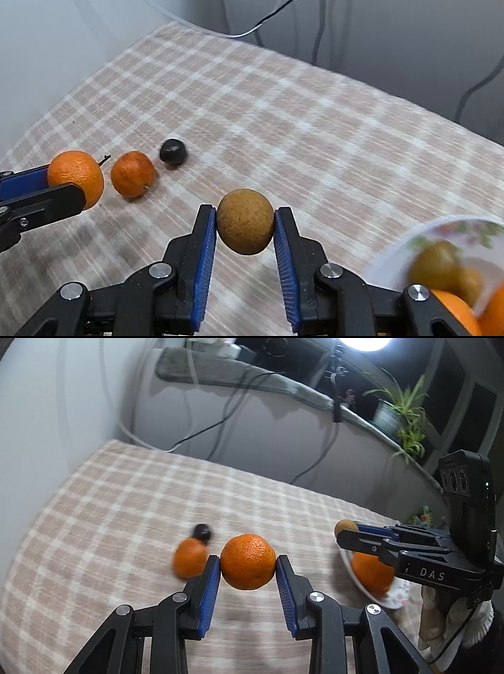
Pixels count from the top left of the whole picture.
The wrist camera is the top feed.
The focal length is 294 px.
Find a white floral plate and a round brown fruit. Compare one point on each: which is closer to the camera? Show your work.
White floral plate: at (472, 228), depth ≈ 14.0 cm
Round brown fruit: at (244, 221), depth ≈ 10.9 cm
Compare the depths: 10.9 < 14.0
Answer: round brown fruit
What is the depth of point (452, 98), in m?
0.348
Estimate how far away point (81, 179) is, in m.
0.145
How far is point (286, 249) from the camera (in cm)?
9.2
